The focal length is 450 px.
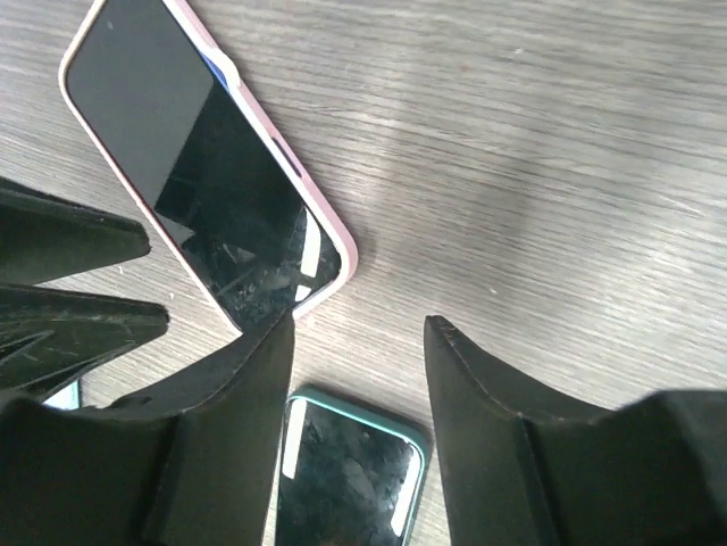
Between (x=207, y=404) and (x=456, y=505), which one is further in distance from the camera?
(x=456, y=505)

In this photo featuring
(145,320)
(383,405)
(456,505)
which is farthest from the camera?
(383,405)

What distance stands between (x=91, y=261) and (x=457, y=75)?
15.7 centimetres

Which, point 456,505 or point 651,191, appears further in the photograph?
point 651,191

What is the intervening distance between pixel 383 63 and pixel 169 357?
187mm

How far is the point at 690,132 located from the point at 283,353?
136mm

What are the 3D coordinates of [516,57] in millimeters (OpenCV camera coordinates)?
(48, -68, 141)

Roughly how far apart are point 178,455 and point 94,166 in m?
0.210

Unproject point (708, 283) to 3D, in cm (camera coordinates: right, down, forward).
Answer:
(11.0, 0.4, 14.1)

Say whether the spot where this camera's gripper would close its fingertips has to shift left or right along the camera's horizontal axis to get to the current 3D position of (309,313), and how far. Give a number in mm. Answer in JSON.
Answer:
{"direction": "left", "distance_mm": 22}

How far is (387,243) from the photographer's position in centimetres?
17.6

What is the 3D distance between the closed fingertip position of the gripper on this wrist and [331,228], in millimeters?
42

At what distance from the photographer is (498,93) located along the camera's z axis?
0.146m

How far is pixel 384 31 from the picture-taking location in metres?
0.152

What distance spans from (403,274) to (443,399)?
7.5 cm

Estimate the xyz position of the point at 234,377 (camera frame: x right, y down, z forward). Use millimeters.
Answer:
(-26, 21, 89)

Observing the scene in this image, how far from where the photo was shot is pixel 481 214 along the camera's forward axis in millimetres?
160

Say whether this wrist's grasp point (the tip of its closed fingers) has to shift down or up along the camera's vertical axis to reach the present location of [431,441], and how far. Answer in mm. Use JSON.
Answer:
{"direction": "down", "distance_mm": 57}

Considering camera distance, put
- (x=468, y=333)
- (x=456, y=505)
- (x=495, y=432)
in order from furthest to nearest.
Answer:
(x=468, y=333) > (x=456, y=505) > (x=495, y=432)

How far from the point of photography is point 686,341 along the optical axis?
14.8 cm

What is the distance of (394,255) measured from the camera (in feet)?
0.579

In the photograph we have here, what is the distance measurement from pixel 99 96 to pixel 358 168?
12.0cm

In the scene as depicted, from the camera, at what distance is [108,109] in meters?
0.191

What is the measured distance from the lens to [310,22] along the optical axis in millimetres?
160

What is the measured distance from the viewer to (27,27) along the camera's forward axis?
208mm

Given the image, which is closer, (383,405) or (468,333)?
(468,333)

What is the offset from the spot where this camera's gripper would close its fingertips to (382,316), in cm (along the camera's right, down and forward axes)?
(1.0, 0.1, 3.8)
